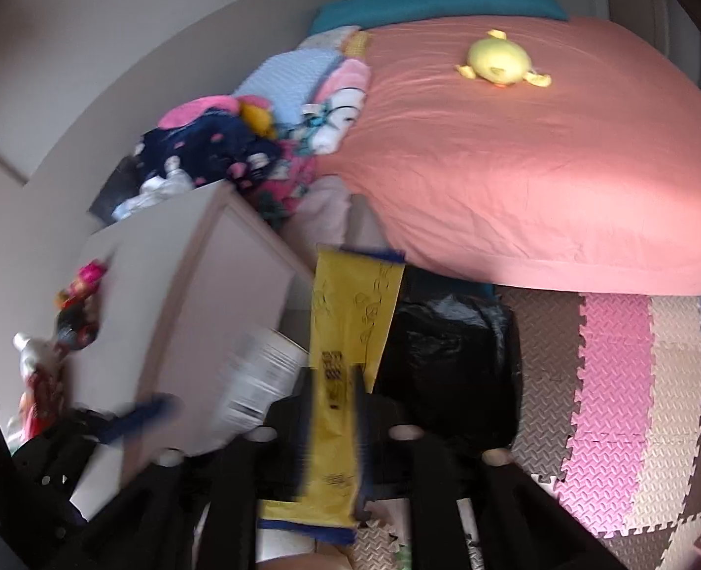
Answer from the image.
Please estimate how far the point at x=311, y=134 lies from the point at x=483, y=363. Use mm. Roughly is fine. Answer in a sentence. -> Measured point to point, the point at x=311, y=134 and the point at x=483, y=363 are 717 mm apart.
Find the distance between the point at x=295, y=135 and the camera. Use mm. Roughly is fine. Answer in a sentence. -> The estimated depth of the point at x=295, y=135 from the camera is 666 mm.
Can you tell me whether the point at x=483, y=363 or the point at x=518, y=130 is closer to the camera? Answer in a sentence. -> Comparing the point at x=483, y=363 and the point at x=518, y=130, the smaller distance from the camera belongs to the point at x=518, y=130.
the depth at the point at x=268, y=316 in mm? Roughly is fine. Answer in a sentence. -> The point at x=268, y=316 has a depth from the camera of 375 mm.
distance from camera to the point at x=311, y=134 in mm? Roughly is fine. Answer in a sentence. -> The camera is separated from the point at x=311, y=134 by 658 mm.
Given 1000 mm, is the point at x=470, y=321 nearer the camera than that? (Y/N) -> Y.
